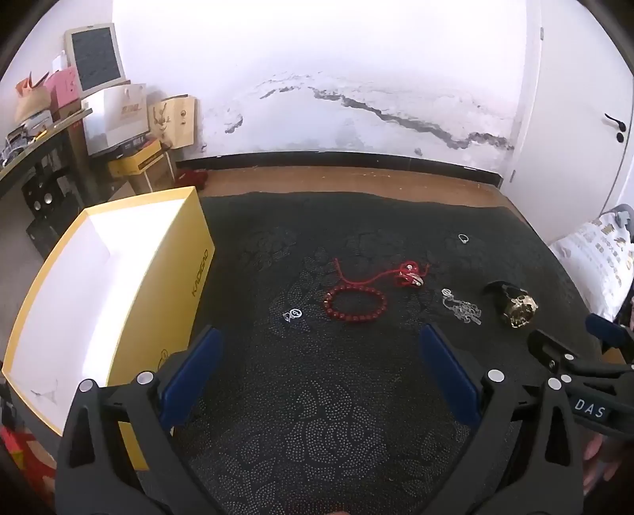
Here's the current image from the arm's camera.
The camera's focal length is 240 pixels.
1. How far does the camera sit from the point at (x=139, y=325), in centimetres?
15.0 centimetres
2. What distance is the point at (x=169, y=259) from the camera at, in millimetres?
209 millimetres
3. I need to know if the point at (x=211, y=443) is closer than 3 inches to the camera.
nope
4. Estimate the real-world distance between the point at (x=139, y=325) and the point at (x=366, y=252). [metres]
0.292 metres
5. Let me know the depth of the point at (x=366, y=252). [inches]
13.5 inches
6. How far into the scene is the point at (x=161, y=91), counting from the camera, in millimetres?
1098 millimetres
